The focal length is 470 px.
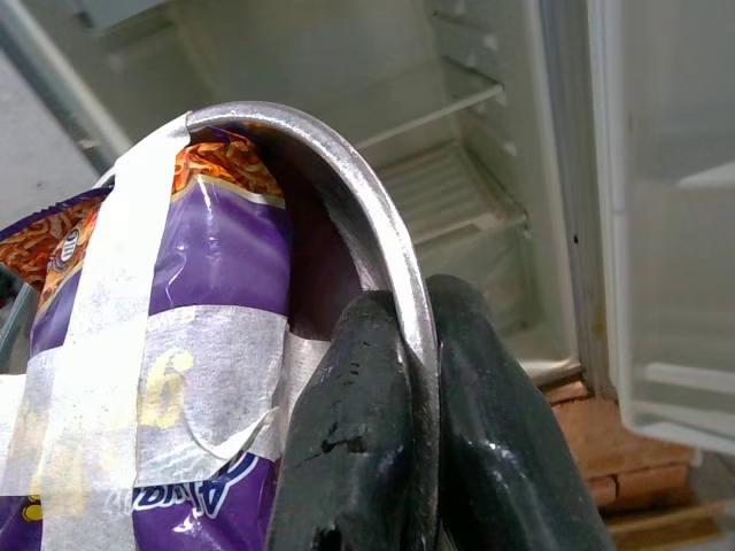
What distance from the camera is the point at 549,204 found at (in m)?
0.499

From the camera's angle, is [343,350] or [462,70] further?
[462,70]

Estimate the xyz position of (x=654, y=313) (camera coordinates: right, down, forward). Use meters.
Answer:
(0.248, 0.037, 0.398)

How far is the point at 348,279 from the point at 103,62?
45.6 cm

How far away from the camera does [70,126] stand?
389 mm

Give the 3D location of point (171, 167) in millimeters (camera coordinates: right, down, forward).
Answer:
(-51, -27, 120)

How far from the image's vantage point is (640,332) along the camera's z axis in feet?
1.364

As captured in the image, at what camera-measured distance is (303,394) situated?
7.1cm

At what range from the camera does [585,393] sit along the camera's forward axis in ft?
2.170

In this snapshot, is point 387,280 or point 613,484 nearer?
point 387,280

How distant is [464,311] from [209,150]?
0.080 m

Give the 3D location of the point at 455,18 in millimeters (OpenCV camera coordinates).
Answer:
(108, -310, 565)

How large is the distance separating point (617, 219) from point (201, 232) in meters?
0.333

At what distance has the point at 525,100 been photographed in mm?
455

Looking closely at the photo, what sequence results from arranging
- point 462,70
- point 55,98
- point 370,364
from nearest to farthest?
point 370,364, point 55,98, point 462,70

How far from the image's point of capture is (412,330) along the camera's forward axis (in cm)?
7.2

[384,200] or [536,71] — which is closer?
[384,200]

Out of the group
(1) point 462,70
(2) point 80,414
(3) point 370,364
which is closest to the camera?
(3) point 370,364

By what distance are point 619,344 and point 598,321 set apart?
9.3 cm

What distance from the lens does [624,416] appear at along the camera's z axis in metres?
0.500

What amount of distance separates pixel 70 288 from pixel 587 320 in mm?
557

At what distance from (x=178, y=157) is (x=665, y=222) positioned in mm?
346

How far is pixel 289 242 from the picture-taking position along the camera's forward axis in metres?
0.120
